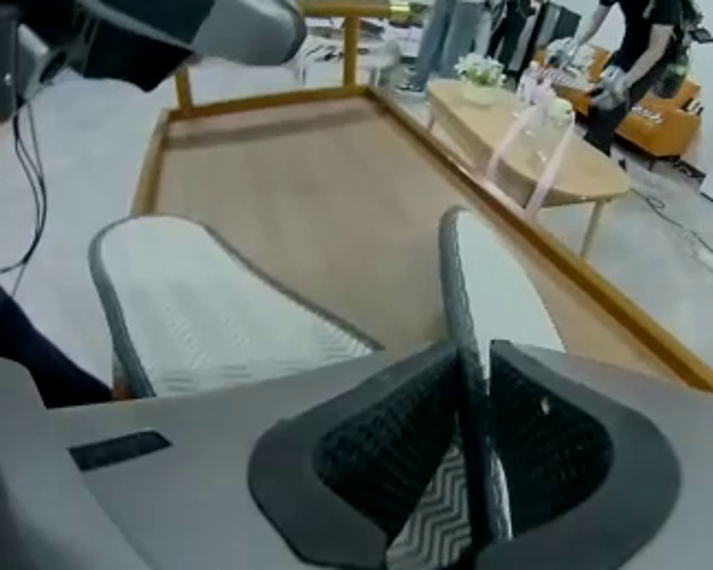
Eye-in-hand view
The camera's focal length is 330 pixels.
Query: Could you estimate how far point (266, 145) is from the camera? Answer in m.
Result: around 0.354 meters
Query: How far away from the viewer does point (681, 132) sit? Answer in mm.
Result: around 1579 millimeters
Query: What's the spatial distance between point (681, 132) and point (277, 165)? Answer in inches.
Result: around 118.9 inches
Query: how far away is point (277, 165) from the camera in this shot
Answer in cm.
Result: around 33.1 centimeters
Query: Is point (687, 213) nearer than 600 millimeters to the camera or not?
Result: no
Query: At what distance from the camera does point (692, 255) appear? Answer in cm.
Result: around 113.6 centimeters
